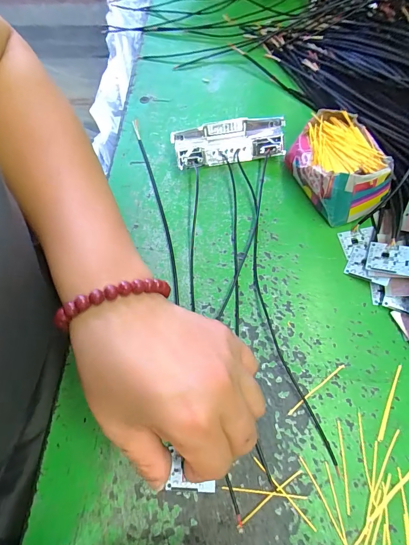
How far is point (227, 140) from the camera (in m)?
0.285
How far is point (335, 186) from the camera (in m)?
0.247
